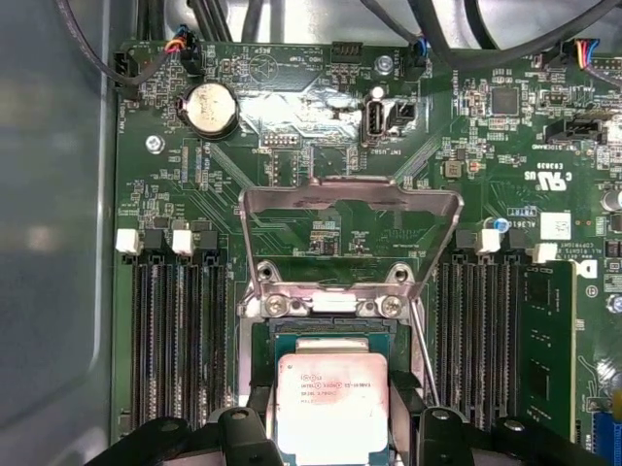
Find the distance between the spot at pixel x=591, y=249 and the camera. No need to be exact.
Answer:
163 mm
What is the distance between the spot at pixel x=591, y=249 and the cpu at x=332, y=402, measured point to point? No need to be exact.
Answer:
127 mm
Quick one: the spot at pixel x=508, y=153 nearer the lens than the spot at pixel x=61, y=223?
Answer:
no
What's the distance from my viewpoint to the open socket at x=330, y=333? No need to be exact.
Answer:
154 mm
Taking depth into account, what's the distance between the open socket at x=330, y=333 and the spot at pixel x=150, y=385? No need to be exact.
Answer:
77 mm
